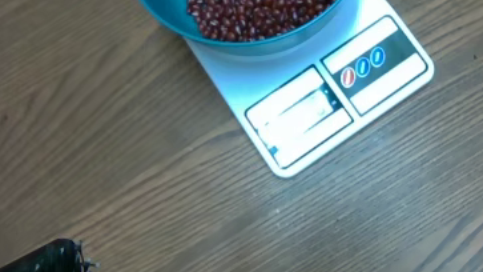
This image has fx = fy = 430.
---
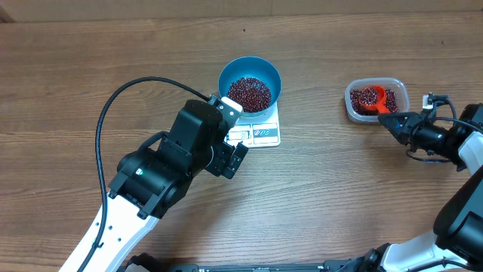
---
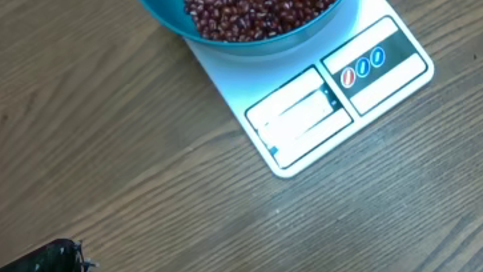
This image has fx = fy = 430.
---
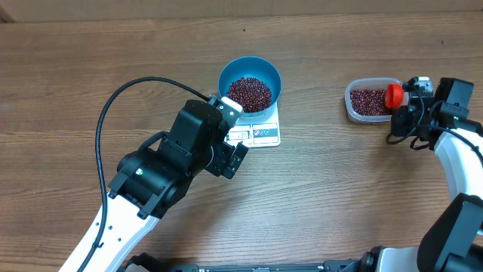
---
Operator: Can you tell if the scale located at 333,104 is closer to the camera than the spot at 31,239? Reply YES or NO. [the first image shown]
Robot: YES.
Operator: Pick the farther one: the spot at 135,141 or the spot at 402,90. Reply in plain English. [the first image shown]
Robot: The spot at 135,141 is more distant.
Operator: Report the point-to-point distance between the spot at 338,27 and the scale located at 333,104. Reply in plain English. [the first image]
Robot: Close to 63 millimeters.
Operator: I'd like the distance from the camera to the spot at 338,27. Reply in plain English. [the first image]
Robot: Roughly 338 millimeters.
